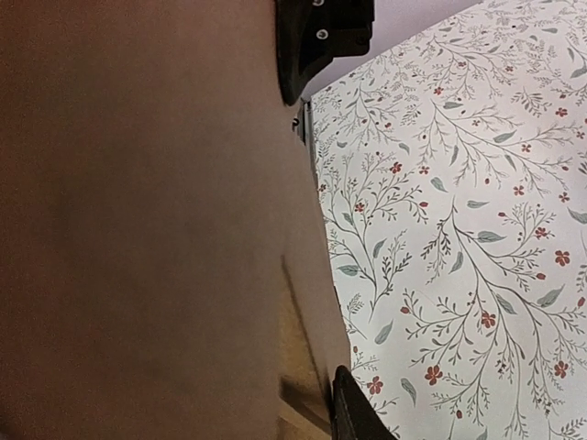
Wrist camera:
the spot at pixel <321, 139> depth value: 0.580 m
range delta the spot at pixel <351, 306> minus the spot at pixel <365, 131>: -0.153 m
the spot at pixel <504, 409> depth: 0.193 m
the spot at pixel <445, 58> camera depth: 0.471 m
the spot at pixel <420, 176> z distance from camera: 0.387 m
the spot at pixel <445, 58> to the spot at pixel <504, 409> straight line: 0.541 m
